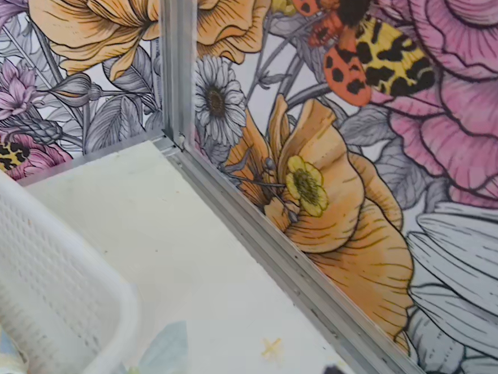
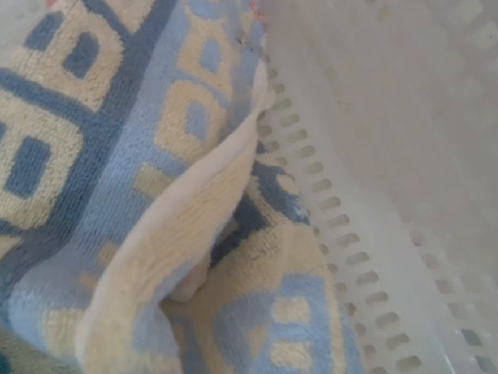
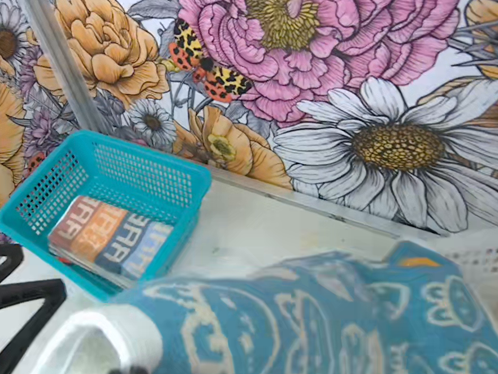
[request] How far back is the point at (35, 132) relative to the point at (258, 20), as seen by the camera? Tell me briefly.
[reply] Close to 20.3 cm.
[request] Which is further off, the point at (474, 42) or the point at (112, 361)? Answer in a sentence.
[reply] The farther one is the point at (474, 42).
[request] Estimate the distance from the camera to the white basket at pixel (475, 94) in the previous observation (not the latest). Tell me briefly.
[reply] Looks like 16.4 cm.
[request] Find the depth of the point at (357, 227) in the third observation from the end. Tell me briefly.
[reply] Roughly 40.6 cm.
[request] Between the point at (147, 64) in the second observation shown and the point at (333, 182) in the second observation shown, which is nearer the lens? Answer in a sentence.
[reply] The point at (147, 64) in the second observation shown is nearer the lens.
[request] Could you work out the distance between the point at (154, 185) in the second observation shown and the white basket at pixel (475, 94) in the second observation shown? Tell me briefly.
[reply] About 11.7 cm apart.
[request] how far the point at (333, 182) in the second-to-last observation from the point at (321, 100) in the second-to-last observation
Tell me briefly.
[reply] Approximately 4.3 cm.
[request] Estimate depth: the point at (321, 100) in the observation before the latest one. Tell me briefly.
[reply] About 23.1 cm.
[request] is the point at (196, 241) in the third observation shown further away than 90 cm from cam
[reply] No.
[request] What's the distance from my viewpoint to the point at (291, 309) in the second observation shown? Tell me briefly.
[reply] Maybe 15.6 cm.
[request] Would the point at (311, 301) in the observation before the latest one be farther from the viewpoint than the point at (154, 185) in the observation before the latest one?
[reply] Yes.
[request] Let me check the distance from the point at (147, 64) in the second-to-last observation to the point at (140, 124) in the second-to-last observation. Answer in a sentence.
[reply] They're about 2.5 cm apart.
